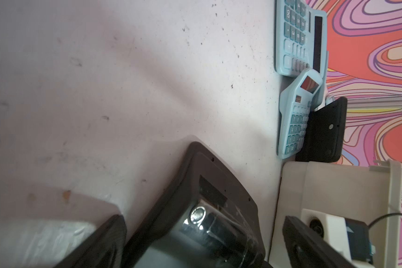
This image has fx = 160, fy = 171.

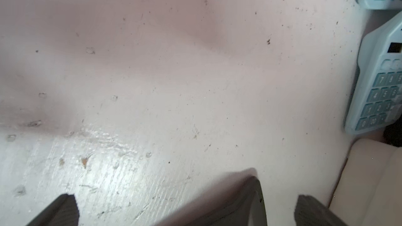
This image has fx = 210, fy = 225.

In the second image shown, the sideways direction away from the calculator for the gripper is left.
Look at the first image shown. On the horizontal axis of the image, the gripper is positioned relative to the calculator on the left.
